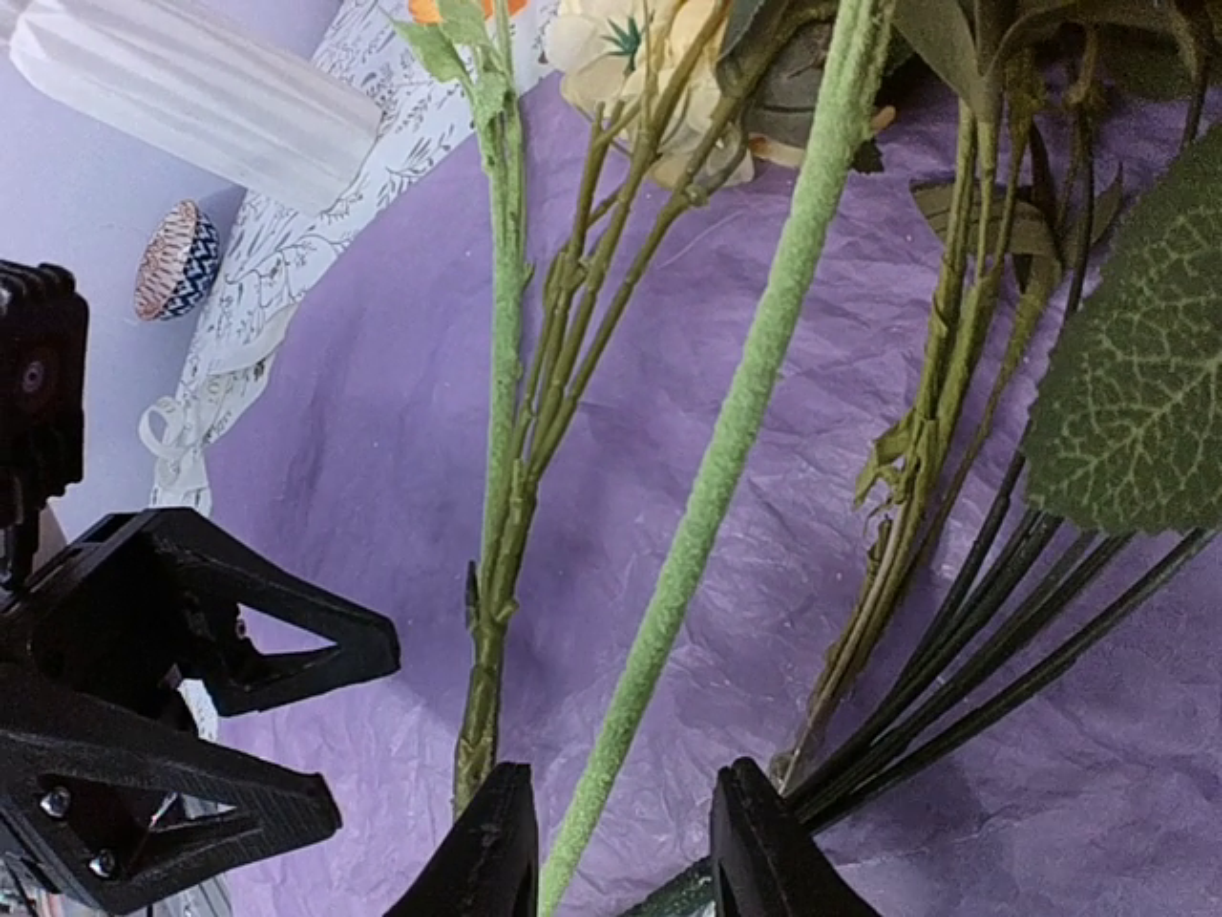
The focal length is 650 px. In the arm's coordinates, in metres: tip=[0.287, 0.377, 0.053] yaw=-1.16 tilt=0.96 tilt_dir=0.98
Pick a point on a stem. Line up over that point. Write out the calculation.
Stem: pixel (816, 180)
Going straight down, the gripper lands at: (736, 754)
Offset right in the image ~ 0.044 m
Offset up in the image ~ 0.094 m
Image right, in the arm's axes = (cos(yaw), sin(yaw)) = (cos(-1.16), sin(-1.16)) = (0.399, -0.917)
Image up, in the arm's axes = (-sin(yaw), cos(yaw)) = (0.917, 0.399)
Move = offset right * image right + offset up * image up = 0.044 * (0.399, -0.917) + 0.094 * (0.917, 0.399) = (0.104, -0.003) m
Target = tip + move = (0.287, 0.377) + (0.104, -0.003) = (0.391, 0.374) m
Length of the move = sqrt(0.104**2 + (-0.003)**2) = 0.104 m
Already lined up (within 0.02 m)? 0.104 >= 0.02, so no
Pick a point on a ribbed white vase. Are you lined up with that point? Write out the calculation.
Ribbed white vase: pixel (163, 71)
Going straight down, the gripper lands at: (736, 754)
Offset right in the image ~ -0.197 m
Offset up in the image ~ 0.273 m
Image right, in the arm's axes = (cos(yaw), sin(yaw)) = (cos(-1.16), sin(-1.16)) = (0.399, -0.917)
Image up, in the arm's axes = (-sin(yaw), cos(yaw)) = (0.917, 0.399)
Move = offset right * image right + offset up * image up = -0.197 * (0.399, -0.917) + 0.273 * (0.917, 0.399) = (0.172, 0.290) m
Target = tip + move = (0.287, 0.377) + (0.172, 0.290) = (0.459, 0.667) m
Length of the move = sqrt(0.172**2 + 0.290**2) = 0.337 m
Lined up (within 0.02 m)? 0.337 >= 0.02, so no
